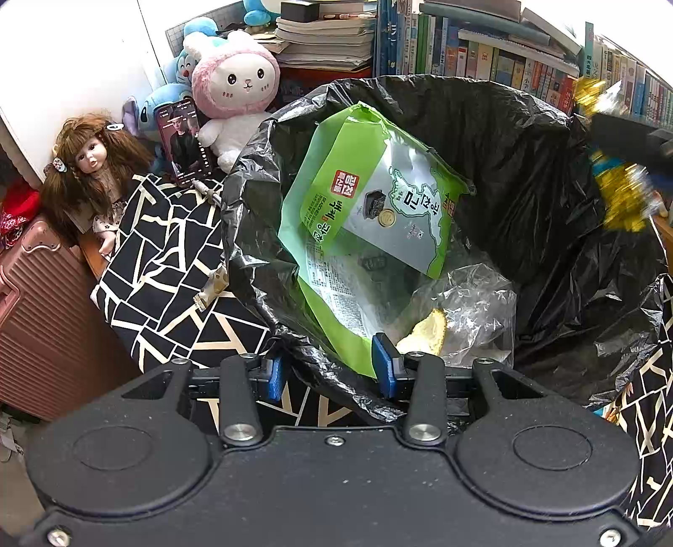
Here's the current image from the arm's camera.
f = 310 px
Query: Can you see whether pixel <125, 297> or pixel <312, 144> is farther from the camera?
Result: That would be pixel <125, 297>.
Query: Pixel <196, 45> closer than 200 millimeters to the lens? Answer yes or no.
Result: No
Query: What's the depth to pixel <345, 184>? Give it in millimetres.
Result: Estimated at 230 millimeters.
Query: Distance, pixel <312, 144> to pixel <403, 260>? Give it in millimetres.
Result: It's about 119 millimeters.
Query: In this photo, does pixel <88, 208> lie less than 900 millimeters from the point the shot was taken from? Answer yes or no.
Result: Yes
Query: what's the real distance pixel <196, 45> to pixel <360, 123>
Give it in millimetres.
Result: About 455 millimeters apart.
